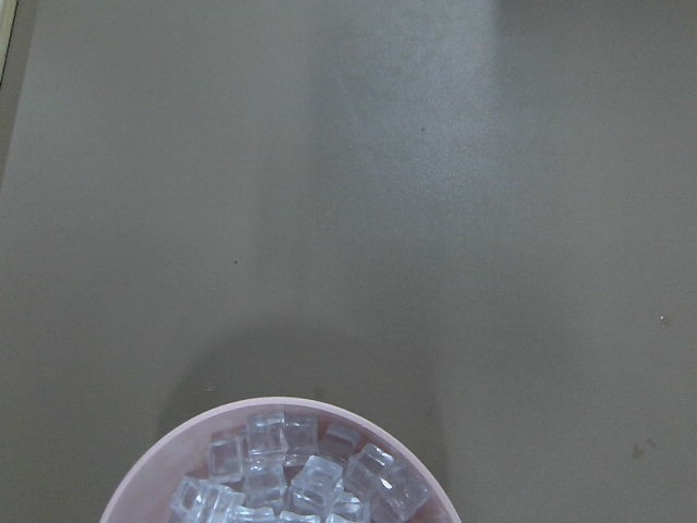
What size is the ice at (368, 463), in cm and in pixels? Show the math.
Actual size ~ 2.8 cm
Edges: (353, 490), (378, 448)
Apparent size = sqrt((378 - 353)**2 + (490 - 448)**2) = 49 px
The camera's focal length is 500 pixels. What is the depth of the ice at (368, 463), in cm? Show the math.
Depth = focal length * actual size / apparent size = 500 * 2.8 / 49 = 28.6 cm
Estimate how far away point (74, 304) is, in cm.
39.0
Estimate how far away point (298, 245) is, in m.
0.377
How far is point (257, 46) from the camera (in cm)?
41.5
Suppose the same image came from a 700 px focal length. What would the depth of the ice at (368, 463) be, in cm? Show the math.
Depth = focal length * actual size / apparent size = 700 * 2.8 / 49 = 40.0 cm
